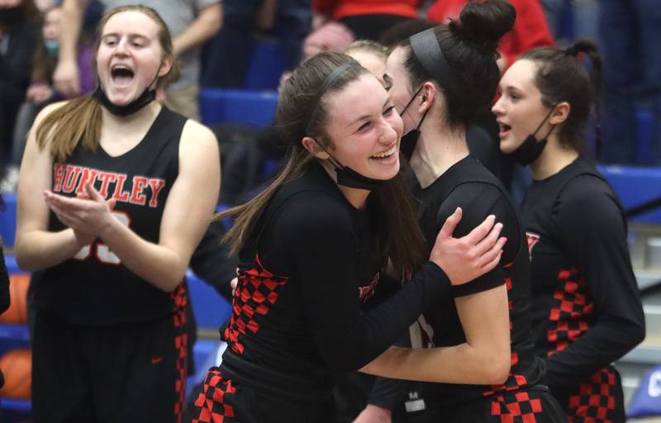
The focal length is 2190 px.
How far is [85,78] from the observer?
40.2ft

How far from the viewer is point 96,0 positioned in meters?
13.6

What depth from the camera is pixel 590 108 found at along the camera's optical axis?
6.81 metres

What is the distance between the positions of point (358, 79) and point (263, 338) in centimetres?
62

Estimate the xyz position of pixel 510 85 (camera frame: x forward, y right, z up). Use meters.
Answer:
(6.67, 0.55, 0.38)

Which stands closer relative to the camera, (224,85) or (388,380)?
(388,380)

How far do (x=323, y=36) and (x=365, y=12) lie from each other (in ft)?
2.61

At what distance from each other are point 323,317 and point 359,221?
16.2 inches

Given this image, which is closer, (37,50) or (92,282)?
(92,282)

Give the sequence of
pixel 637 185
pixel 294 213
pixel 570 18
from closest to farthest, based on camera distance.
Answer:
pixel 294 213
pixel 637 185
pixel 570 18

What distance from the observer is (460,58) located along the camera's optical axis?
16.9 ft

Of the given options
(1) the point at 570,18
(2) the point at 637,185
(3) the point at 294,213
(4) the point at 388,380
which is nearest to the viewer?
(3) the point at 294,213

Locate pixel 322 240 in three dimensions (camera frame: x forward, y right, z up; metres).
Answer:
(4.55, -0.02, -0.06)

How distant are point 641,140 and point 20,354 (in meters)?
3.94

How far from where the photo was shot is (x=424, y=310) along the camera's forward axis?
15.8ft

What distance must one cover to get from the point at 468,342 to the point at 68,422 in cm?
197

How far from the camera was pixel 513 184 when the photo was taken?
32.5 feet

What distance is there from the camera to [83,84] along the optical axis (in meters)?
12.3

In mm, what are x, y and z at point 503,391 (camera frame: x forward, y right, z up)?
(5117, 405, -421)

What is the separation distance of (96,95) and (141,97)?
0.55ft

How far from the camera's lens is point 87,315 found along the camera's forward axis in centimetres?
644

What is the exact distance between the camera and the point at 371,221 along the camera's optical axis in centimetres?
512

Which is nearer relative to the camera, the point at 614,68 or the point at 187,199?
the point at 187,199
